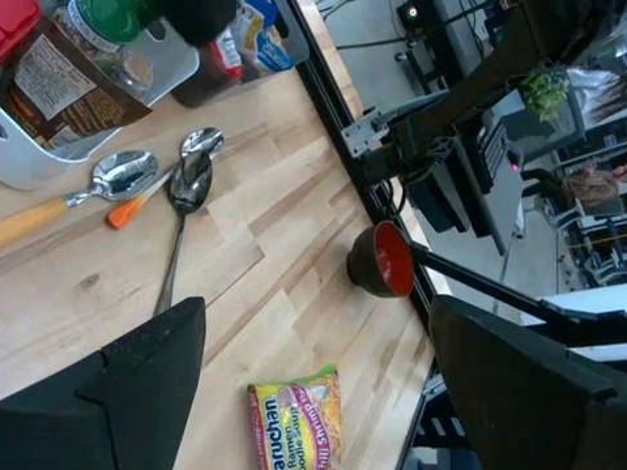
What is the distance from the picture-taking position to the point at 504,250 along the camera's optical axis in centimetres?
117.4

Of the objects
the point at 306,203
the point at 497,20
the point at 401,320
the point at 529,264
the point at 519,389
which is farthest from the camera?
the point at 529,264

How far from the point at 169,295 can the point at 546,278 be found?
421.2cm

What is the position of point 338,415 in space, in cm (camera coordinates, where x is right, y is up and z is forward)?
(2.7, -19.3, 45.0)

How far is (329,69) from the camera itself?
0.74 meters

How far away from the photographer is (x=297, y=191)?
598 mm

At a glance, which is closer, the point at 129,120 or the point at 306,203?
the point at 129,120

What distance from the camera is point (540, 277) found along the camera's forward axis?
12.578ft

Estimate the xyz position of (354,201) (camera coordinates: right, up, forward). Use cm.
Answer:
(6.8, 5.6, 72.0)

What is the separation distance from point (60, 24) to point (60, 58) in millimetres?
34

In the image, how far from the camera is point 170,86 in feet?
1.24

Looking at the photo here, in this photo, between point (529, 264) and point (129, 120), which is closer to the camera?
point (129, 120)

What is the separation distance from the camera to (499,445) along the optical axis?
0.268 feet

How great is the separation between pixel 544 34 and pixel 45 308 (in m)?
0.51

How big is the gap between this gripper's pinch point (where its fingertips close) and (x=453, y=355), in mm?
33

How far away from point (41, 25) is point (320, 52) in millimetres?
541

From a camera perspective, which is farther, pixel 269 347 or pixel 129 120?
pixel 269 347

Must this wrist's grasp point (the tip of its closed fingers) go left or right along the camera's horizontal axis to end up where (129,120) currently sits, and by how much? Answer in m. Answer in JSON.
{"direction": "left", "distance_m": 0.130}

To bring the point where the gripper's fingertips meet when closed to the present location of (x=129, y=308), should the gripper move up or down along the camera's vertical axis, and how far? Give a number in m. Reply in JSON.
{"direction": "down", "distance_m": 0.043}

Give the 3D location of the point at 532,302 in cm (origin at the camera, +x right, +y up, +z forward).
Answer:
(34.8, -10.8, 69.9)

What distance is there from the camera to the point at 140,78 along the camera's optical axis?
348mm

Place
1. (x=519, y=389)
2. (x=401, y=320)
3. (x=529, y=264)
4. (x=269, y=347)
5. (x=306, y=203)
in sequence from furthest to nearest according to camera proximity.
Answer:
(x=529, y=264) → (x=401, y=320) → (x=306, y=203) → (x=269, y=347) → (x=519, y=389)

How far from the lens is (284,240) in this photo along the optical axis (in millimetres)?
544

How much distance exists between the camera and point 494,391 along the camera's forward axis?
82 millimetres

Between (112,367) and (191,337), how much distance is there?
0.084 ft

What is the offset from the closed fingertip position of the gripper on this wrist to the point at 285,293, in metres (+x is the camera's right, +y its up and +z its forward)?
(-0.037, -0.051, 0.409)

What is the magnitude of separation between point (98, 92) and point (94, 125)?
1.14 inches
